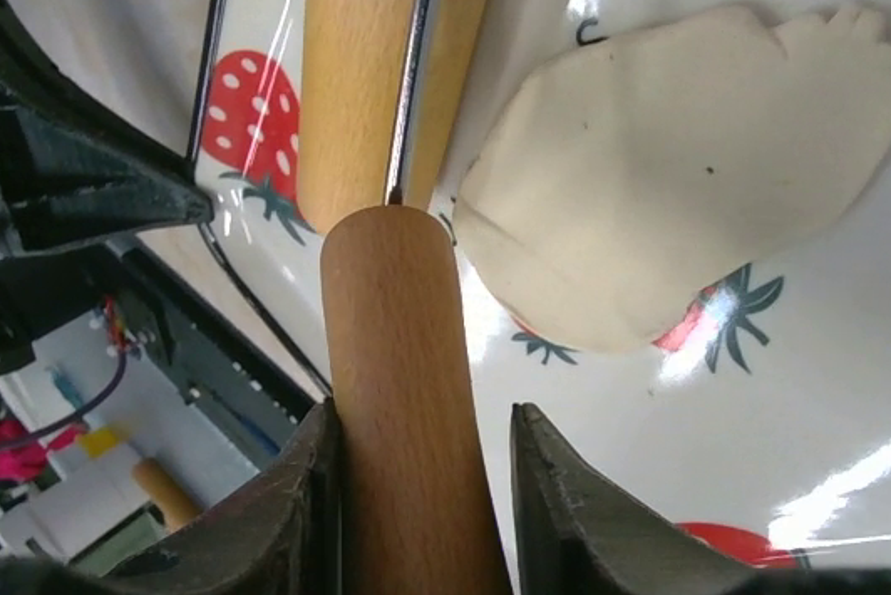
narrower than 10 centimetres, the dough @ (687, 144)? yes
